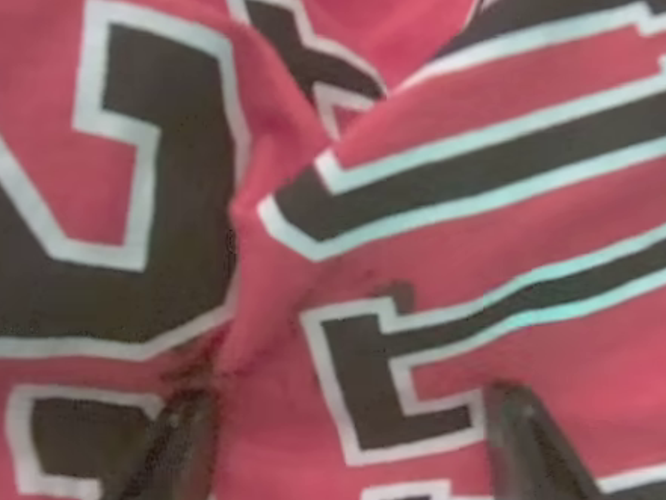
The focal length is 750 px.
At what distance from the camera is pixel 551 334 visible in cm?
9.9

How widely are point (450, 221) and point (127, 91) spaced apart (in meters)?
0.04

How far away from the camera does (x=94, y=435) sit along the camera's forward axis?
0.09m

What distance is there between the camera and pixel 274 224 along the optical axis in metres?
0.09

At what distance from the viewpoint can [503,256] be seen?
3.77 inches

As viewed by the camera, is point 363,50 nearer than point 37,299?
No

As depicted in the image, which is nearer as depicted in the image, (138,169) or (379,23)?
(138,169)

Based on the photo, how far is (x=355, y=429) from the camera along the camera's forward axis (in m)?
0.10

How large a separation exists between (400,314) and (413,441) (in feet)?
0.06

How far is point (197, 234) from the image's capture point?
0.09m

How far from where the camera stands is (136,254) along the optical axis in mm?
83

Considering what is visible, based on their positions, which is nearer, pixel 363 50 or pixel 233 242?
pixel 233 242

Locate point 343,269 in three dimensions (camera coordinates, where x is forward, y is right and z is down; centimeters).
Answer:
(9.0, 0.1, 0.2)

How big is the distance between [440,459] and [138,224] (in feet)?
0.16

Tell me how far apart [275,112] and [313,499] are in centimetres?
4.9

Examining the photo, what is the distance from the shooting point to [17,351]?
0.08 metres

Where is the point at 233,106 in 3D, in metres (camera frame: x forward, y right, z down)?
(0.090, -0.012, -0.017)

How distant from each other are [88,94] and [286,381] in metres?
0.04

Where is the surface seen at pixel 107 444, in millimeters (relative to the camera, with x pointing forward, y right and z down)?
(87, -27, 23)

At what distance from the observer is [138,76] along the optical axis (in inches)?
3.33
